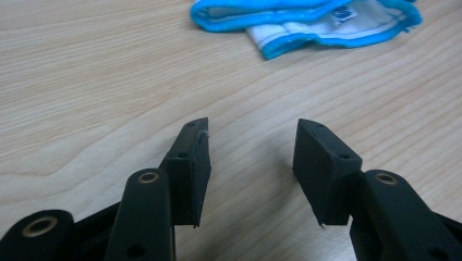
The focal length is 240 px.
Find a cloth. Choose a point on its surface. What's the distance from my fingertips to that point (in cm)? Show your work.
Where the fingertips would meet: pixel (252, 134), depth: about 11.2 cm
Cloth: pixel (282, 24), depth: about 14.3 cm
Ahead = object depth - fingertip depth = 14.3 - 11.2 = 3.1 cm
Right of the fingertips: about 2.2 cm
Down from the fingertips: about -6.7 cm
Total distance = sqrt(ahead^2 + right^2 + down^2) = sqrt(3.1^2 + 2.2^2 + (-6.7)^2) = 7.7 cm
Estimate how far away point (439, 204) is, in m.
0.10
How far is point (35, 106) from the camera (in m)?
0.12
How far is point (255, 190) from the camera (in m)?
0.10
